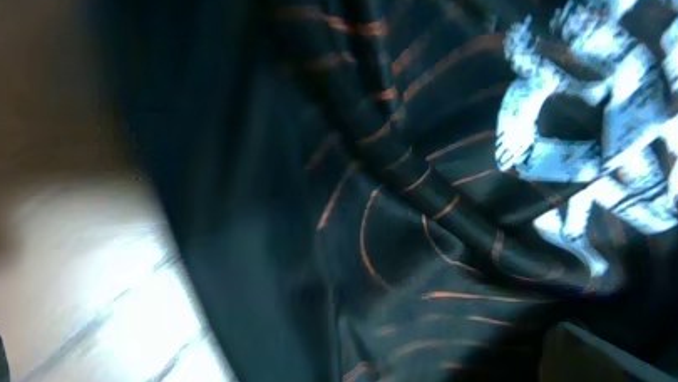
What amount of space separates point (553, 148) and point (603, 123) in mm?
16

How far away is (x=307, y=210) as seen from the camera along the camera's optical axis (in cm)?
12.8

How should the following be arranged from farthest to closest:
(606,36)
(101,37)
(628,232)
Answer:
(628,232), (606,36), (101,37)

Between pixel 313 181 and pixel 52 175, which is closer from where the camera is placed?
pixel 52 175

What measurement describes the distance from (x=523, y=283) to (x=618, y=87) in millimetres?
57

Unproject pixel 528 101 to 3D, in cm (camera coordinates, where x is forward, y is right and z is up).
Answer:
(14.0, 4.6, 2.2)

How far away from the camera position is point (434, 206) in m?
0.139

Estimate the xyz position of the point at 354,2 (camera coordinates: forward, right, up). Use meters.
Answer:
(0.117, 0.003, 0.041)

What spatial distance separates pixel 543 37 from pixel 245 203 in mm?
82

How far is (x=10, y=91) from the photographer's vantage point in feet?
0.322

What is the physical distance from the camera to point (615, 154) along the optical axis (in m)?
0.154

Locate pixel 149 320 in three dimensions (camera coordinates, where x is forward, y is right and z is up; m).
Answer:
(0.122, -0.044, -0.030)

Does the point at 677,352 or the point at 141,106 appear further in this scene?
the point at 677,352

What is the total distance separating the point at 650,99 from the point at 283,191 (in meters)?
0.101

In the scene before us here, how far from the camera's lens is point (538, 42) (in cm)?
13.6

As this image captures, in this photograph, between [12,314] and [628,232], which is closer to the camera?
[12,314]

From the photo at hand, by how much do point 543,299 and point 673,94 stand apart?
64 mm

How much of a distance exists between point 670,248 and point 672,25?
0.064 meters

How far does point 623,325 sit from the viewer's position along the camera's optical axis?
171mm

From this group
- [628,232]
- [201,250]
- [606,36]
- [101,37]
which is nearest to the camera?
[101,37]

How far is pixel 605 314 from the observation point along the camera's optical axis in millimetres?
168

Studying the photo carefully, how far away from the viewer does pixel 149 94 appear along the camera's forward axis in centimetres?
10.8

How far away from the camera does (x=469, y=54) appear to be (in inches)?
5.16
